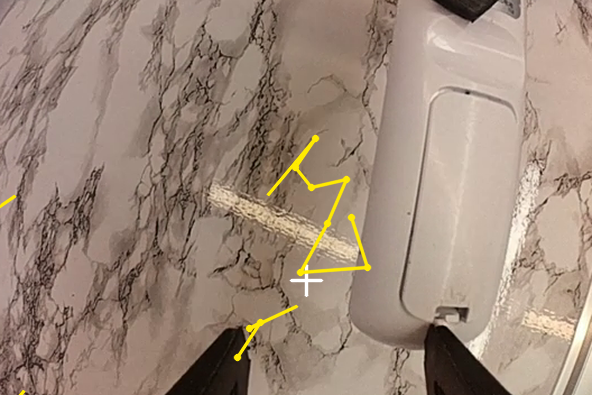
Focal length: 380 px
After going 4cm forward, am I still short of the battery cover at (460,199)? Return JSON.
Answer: {"result": false}
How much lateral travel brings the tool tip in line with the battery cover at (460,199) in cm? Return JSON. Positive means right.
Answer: {"right_cm": 3.2}
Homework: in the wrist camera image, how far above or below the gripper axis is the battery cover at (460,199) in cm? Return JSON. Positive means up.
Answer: {"up_cm": 3.7}
